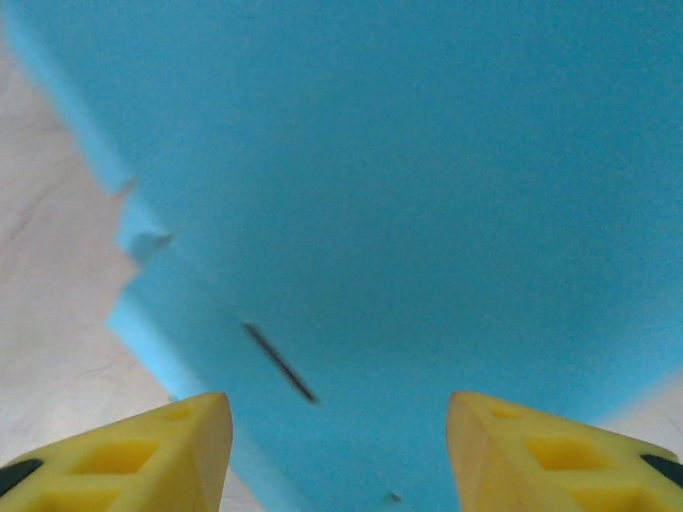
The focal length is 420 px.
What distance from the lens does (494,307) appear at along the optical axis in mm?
158

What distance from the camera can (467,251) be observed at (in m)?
0.160

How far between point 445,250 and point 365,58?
0.274ft

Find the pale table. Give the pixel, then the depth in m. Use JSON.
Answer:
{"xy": [49, 321], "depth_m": 0.203}

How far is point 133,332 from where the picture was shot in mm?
193

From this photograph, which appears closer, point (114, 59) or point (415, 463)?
point (415, 463)

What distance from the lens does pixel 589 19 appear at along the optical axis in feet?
0.495

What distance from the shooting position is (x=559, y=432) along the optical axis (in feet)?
0.231

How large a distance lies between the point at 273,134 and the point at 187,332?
95 mm

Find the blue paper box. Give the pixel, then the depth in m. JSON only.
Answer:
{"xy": [407, 192], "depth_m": 0.165}

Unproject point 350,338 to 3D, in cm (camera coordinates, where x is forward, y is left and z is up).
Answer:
(17.0, -0.6, -3.3)

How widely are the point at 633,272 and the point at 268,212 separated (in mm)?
140

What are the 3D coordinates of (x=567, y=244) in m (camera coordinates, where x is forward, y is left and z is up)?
(0.153, -0.085, 0.005)

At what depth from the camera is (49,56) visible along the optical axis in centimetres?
20.2

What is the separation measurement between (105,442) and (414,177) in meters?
0.133

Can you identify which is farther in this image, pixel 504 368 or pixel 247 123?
pixel 247 123

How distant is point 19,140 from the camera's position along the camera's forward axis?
20.6cm

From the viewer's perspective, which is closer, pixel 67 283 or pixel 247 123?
pixel 247 123

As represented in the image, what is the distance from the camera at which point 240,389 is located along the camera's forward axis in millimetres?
181
